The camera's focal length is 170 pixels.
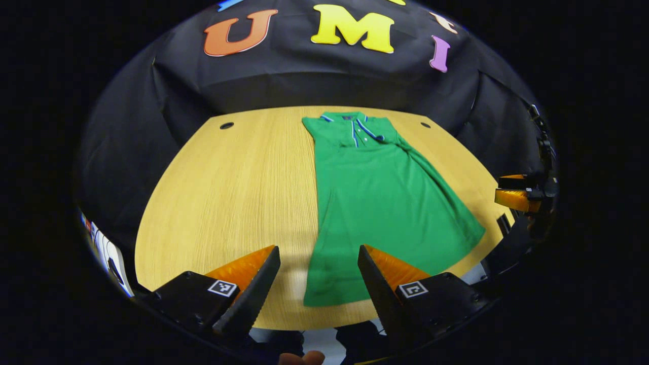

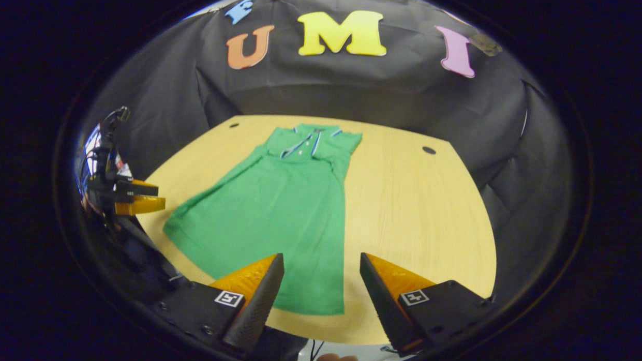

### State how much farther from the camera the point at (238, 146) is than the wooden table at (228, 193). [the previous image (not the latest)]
Approximately 4.3 in

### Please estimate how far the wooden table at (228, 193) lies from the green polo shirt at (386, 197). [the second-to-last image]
Approximately 11.1 in

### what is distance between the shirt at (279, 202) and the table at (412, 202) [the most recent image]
Approximately 11.1 in

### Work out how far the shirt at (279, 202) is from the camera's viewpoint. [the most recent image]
Approximately 12.7 in

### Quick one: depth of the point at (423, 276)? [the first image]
Approximately 3.1 in

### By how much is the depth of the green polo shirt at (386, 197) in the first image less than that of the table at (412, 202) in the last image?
1.9 in

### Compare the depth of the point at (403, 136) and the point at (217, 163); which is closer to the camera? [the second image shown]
The point at (217, 163)

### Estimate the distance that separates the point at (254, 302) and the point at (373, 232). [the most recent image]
Approximately 9.6 in

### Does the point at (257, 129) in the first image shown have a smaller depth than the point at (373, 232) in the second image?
No

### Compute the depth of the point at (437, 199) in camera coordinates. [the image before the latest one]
Approximately 10.4 in

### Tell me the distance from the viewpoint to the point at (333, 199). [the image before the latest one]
Approximately 10.3 in

